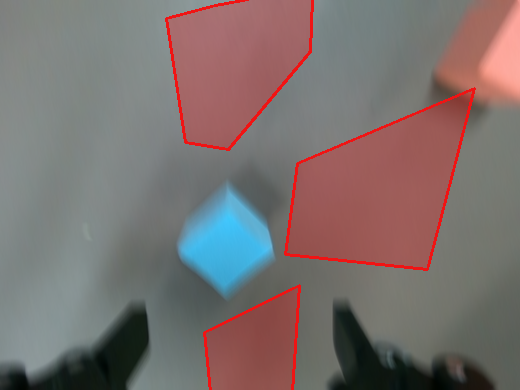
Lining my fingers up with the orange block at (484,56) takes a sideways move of 181 mm to the right.
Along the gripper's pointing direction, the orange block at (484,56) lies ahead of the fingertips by 91 mm.
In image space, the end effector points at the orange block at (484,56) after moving up.
